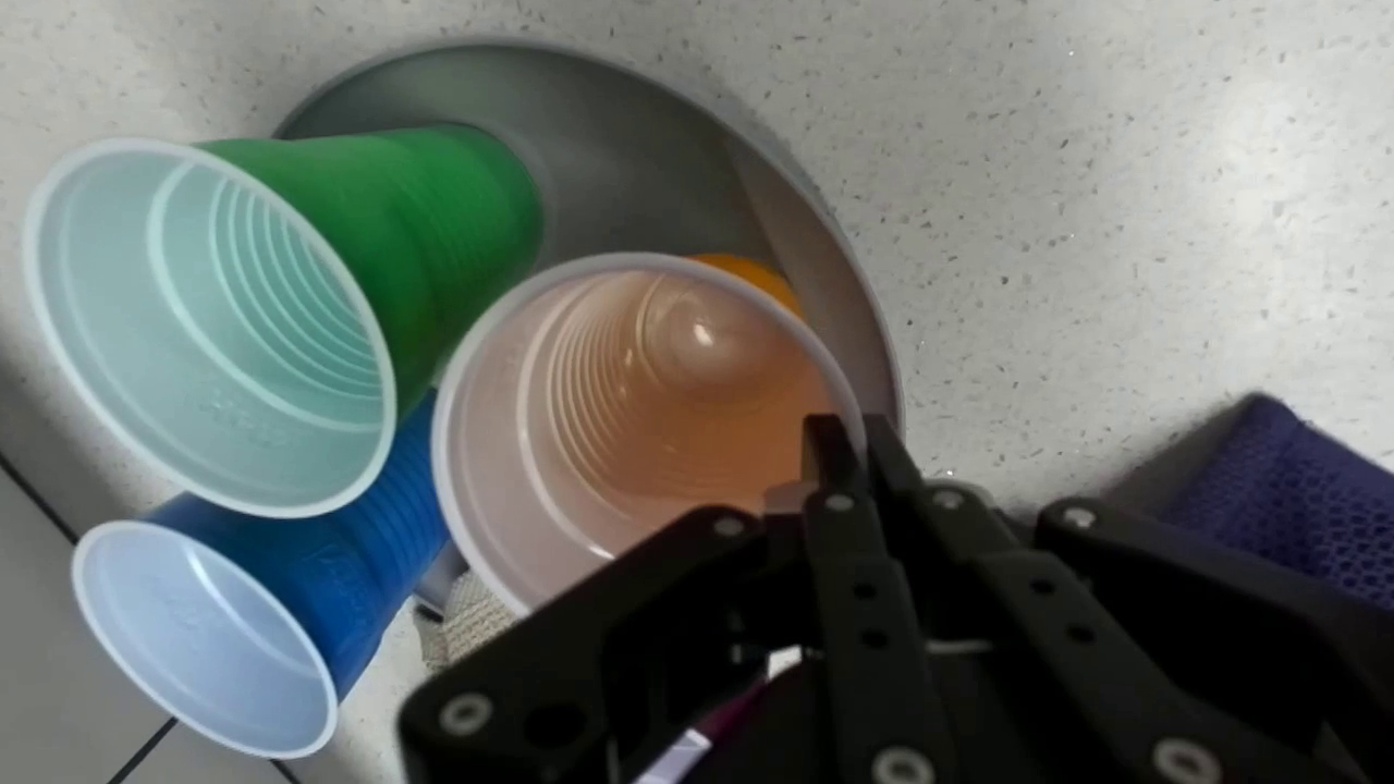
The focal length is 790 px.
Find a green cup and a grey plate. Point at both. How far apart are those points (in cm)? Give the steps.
Green cup: pixel (268, 273), depth ≈ 23.4 cm
Grey plate: pixel (660, 181), depth ≈ 25.6 cm
Difference in the image plane ≈ 11.9 cm
Depth difference = 25.6 - 23.4 = 2.2 cm
Distance = √(difference in the image plane² + depth difference²) = √(11.9² + 2.2²) = 12.1 cm
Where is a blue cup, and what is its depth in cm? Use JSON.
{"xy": [264, 633], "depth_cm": 28.3}
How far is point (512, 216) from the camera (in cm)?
25.2
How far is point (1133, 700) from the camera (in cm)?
7.6
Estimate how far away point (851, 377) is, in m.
0.269
